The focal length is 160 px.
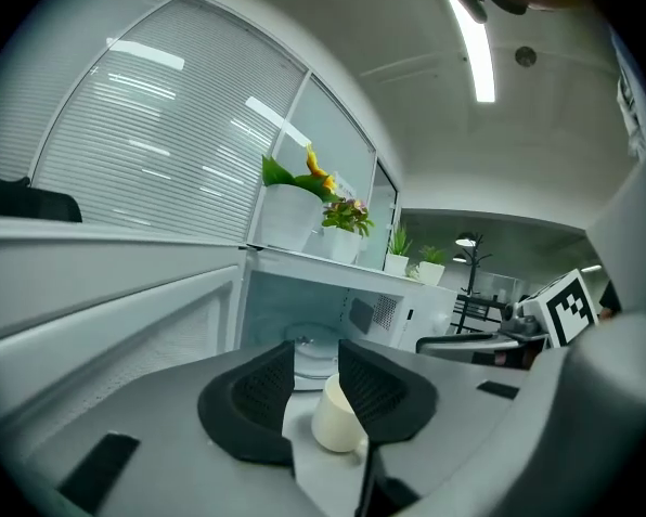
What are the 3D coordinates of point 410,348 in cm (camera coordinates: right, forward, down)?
(18.5, 29.7, 18.9)

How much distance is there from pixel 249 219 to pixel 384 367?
0.887m

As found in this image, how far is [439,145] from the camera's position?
2.164m

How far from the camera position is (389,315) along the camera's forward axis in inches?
12.68

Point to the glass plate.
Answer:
(312, 346)

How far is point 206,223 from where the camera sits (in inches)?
25.84

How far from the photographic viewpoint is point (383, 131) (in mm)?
1792

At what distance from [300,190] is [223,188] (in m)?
0.669

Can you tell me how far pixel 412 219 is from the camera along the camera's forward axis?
109.57 inches

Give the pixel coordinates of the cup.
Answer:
(338,417)

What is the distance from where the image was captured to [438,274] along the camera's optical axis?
0.326 m

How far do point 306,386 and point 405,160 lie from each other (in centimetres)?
327.3

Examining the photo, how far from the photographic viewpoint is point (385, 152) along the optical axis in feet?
6.204

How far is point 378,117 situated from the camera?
1693mm

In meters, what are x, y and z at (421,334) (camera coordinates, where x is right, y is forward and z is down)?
(0.203, 0.292, 0.156)

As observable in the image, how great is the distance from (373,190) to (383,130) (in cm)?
87.1

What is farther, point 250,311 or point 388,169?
point 388,169

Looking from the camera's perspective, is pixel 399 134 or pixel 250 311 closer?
pixel 250 311

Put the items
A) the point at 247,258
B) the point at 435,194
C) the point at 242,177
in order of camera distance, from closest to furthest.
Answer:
the point at 247,258, the point at 242,177, the point at 435,194
